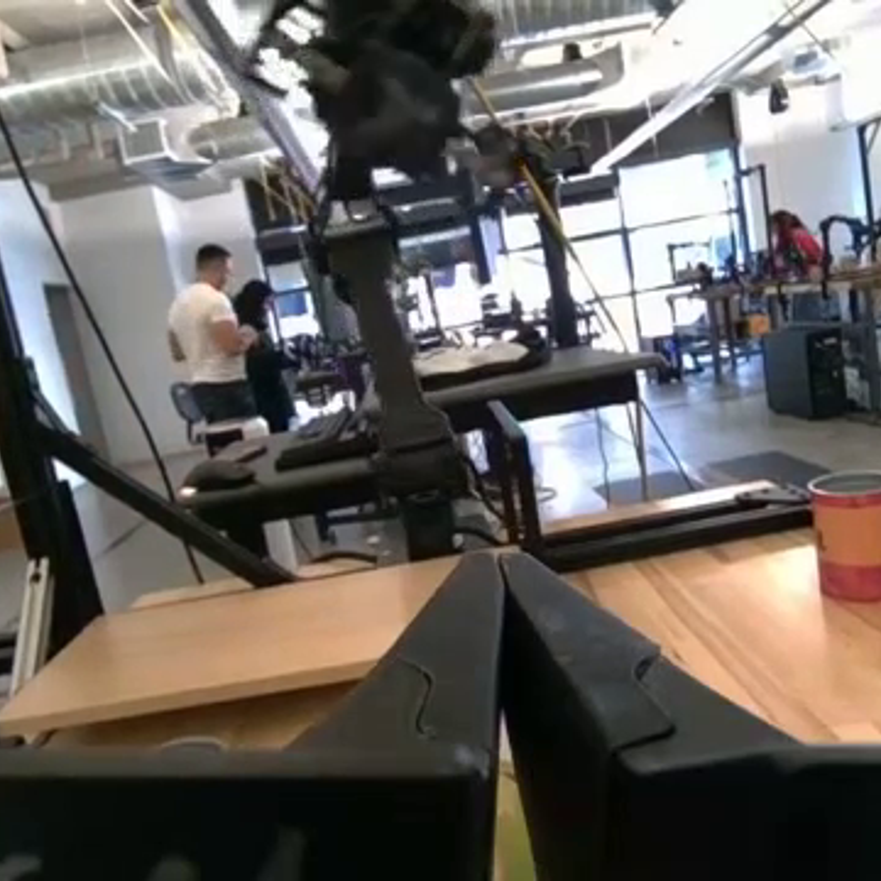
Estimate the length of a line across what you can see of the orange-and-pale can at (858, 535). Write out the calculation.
Real span ≈ 9.8 cm
Opposite edges: (854, 474), (863, 601)
Apparent span = √((863 - 854)² + (601 - 474)²) = 127 px
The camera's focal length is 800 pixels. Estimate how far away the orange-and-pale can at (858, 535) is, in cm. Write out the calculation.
Depth = focal length × real span / apparent span = 800 × 9.8 / 127 = 61.7 cm
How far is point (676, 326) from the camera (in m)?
5.24
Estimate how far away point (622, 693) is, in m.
0.07
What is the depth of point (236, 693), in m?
0.54
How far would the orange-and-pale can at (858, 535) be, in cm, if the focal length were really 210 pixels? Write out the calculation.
Depth = focal length × real span / apparent span = 210 × 9.8 / 127 = 16.2 cm
